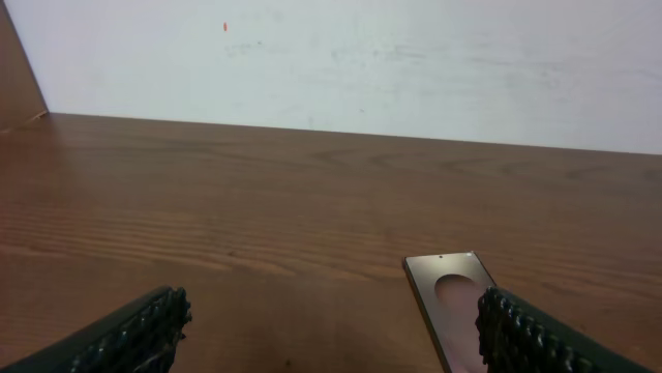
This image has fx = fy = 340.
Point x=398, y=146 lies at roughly 572 mm from the camera.
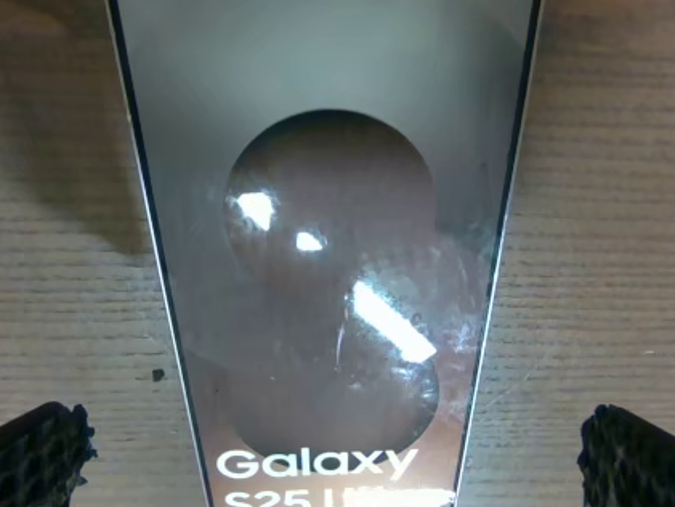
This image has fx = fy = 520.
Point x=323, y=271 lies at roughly 123 mm from the camera.
